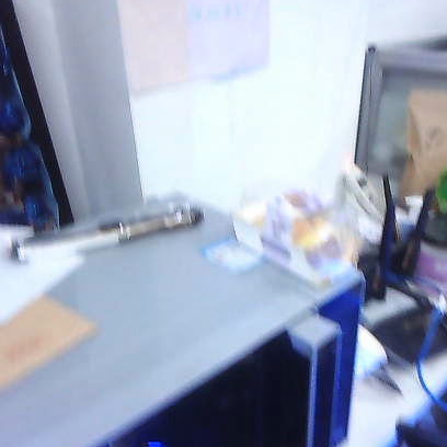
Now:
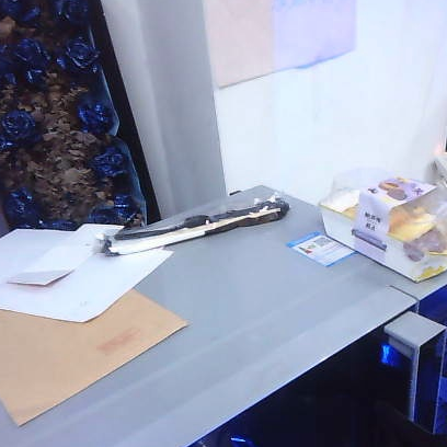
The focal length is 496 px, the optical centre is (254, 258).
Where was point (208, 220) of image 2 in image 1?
[122, 225]
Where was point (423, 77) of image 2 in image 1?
[333, 94]
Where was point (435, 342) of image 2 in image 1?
[334, 344]
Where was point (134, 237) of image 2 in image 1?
[44, 240]
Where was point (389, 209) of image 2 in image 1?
[292, 219]
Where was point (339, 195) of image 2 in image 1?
[249, 203]
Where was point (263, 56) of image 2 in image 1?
[180, 66]
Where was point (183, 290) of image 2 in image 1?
[94, 295]
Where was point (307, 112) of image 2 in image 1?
[223, 122]
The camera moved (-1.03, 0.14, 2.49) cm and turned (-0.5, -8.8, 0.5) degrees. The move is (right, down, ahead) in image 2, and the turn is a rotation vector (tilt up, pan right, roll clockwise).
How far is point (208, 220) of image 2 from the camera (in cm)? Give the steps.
Same point in image 1: (122, 225)
Lens distortion: small
Without the rotation = (122, 225) rotated by (0.5, 8.8, -0.5) degrees = (201, 222)
Parallax in x = 201 - 208 = -7 px, too small to triangulate
Depth by eye ≈ 57.0 cm
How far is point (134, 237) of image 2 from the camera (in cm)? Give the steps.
Same point in image 1: (44, 240)
Lens distortion: small
Without the rotation = (44, 240) rotated by (0.5, 8.8, -0.5) degrees = (129, 238)
Parallax in x = 129 - 134 = -5 px, too small to triangulate
Depth by eye ≈ 55.0 cm
